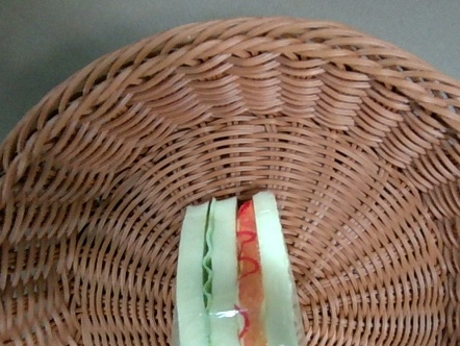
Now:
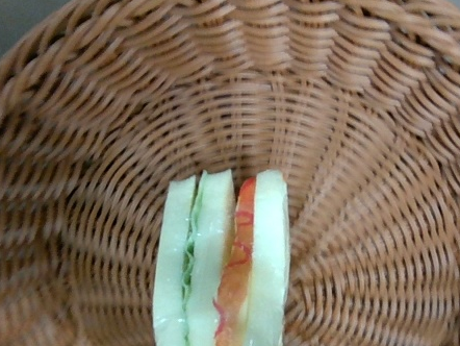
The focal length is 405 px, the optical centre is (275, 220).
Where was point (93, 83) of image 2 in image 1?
[105, 133]
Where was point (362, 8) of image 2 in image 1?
[344, 64]
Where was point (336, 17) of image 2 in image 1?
[322, 70]
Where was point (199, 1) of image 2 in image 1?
[201, 62]
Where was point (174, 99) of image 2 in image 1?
[177, 142]
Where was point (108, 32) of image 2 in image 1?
[121, 90]
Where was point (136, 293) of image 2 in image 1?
[145, 320]
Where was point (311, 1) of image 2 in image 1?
[300, 59]
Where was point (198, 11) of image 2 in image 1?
[200, 70]
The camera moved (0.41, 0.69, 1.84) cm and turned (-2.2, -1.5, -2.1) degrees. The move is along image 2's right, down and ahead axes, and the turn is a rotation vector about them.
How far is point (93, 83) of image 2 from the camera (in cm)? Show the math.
In image 1: (105, 133)
Lens distortion: small
Corrected for the turn = (105, 133) rotated by (2.2, 1.5, 2.1) degrees = (119, 112)
Shift in y = 112 − 83 = 29 px
Pixels from centre = 112 − 220 = -108 px
Depth = (focal length × move down − pixels from centre × move ahead) ÷ shift = (405 × 0.69 − (-108) × 1.84) ÷ 29 = (279.45 − (-198.72)) ÷ 29 = 478.17 ÷ 29 = 16.5 cm
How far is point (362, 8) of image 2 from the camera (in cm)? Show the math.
In image 1: (344, 64)
Lens distortion: small
Corrected for the turn = (344, 64) rotated by (2.2, 1.5, 2.1) degrees = (362, 48)
Shift in y = 48 − 8 = 40 px
Pixels from centre = 48 − 220 = -172 px
Depth = (focal length × move down − pixels from centre × move ahead) ÷ shift = (405 × 0.69 − (-172) × 1.84) ÷ 40 = (279.45 − (-316.48)) ÷ 40 = 595.93 ÷ 40 = 14.9 cm
